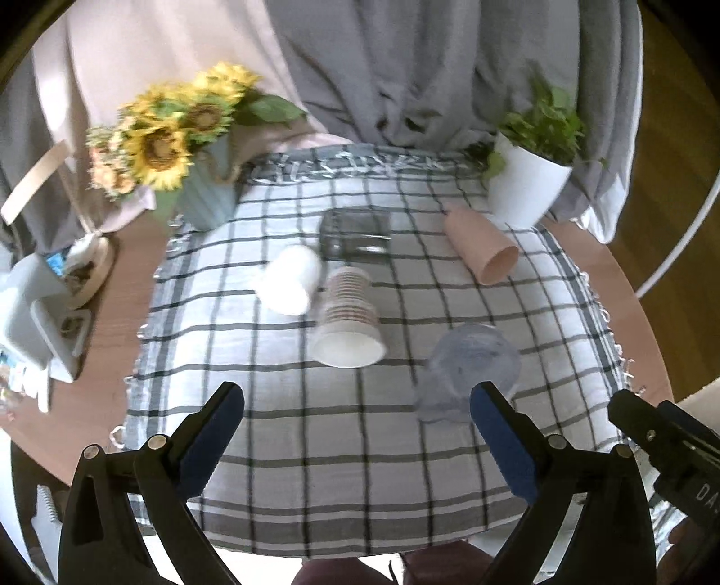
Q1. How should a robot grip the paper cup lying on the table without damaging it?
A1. It should close its fingers gently around the cup's sides, since paper crushes easily.

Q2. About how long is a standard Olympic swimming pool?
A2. 50 metres

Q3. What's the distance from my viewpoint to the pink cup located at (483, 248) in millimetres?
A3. 320 mm

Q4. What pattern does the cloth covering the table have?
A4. It has a checked pattern of dark lines on a white background.

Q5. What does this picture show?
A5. A robotic gripper faces a round table where several cups and clear containers lie on a cloth, with sunflowers and a leafy potted plant near the curtains behind.

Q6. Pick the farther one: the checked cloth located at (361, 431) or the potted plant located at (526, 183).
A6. The potted plant

